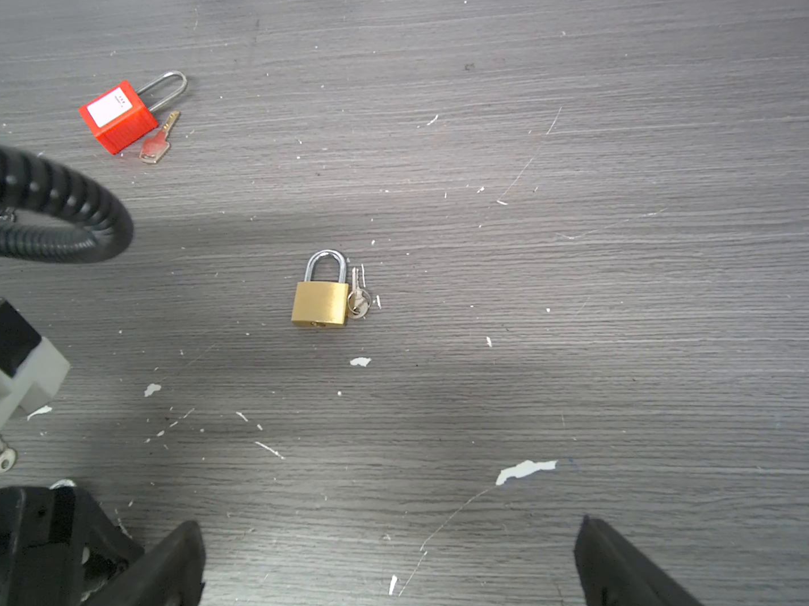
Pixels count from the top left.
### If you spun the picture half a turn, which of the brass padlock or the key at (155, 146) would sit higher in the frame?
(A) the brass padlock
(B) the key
(A) the brass padlock

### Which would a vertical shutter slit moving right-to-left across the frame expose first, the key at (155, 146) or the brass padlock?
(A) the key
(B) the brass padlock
(B) the brass padlock

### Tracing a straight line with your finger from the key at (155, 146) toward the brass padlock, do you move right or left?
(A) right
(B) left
(A) right

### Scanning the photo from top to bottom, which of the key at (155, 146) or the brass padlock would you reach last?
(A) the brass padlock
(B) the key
(A) the brass padlock

